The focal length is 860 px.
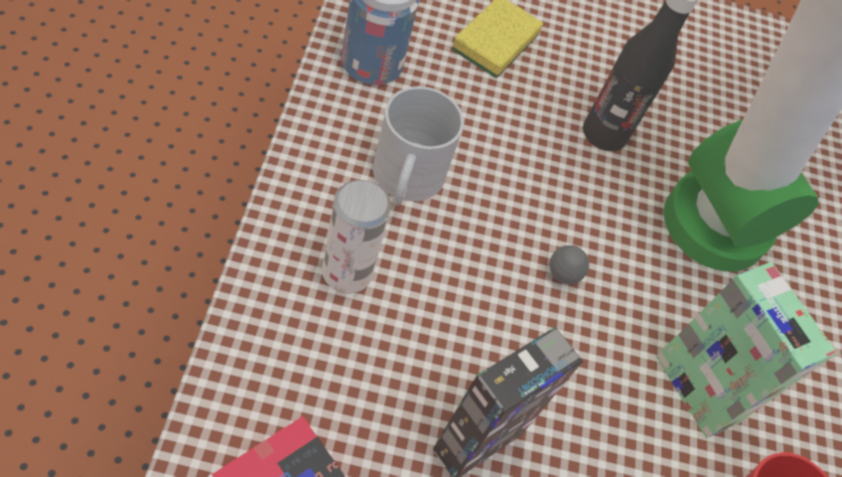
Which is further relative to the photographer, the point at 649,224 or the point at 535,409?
the point at 649,224

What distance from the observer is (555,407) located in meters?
0.858

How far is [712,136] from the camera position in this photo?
93.3 cm

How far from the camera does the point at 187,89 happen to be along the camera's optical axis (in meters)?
1.845

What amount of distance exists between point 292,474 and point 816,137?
571 mm

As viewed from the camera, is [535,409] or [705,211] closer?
[535,409]

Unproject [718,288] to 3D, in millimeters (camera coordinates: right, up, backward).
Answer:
(338, -57, -973)

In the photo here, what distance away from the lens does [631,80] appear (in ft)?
3.135

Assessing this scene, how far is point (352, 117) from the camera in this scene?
1.008 m

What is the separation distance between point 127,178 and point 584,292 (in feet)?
3.586

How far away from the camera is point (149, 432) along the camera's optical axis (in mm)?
1445

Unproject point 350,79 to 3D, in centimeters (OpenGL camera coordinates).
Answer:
(-8.5, 19.3, -103.9)

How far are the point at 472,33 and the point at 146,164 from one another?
0.897 metres

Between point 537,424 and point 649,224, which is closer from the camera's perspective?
point 537,424

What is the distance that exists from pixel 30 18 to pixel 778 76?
1.645 metres

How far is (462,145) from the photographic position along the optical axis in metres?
1.016

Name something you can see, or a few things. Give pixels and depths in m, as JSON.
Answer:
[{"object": "bottle", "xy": [636, 78], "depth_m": 0.948}]

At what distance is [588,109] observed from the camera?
108.5 centimetres
